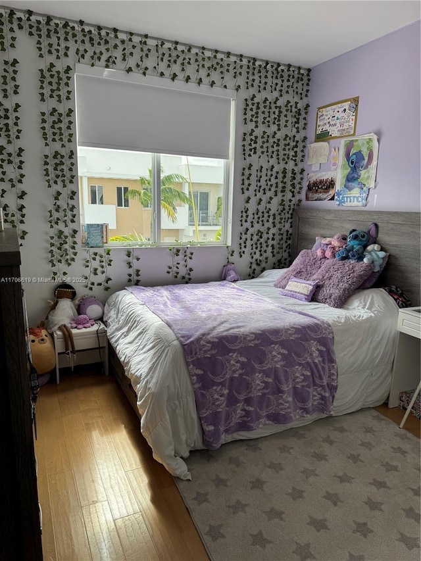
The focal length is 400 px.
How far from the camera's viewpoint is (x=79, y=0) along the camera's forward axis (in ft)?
8.84

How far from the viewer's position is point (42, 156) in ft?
10.4

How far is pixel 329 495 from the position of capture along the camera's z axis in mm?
1962

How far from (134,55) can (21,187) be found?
1.45 m

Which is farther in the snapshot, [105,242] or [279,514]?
[105,242]

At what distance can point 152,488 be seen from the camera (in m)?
1.98

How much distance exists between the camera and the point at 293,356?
7.93ft

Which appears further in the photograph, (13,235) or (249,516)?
(249,516)

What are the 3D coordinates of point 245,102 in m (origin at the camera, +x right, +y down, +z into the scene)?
(0.34, -1.71, 3.82)

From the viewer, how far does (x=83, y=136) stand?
329 cm

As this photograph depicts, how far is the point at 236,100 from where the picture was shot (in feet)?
12.4

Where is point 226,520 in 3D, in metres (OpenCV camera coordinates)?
(0.07, 1.09, 1.80)

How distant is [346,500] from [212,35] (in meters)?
3.40

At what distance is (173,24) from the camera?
3029 millimetres

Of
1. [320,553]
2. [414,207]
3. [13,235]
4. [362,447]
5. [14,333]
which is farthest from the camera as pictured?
[414,207]

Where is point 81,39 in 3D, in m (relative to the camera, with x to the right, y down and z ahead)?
(-1.02, -1.90, 3.12)

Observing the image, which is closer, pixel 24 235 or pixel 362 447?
pixel 362 447

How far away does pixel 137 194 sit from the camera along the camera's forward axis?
369cm

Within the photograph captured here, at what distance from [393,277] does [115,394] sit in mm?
2321

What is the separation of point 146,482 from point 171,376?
0.54 meters

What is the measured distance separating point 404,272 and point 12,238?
9.21 ft

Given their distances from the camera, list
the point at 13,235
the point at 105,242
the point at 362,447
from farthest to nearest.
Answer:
the point at 105,242 > the point at 362,447 > the point at 13,235

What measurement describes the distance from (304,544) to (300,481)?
38 cm
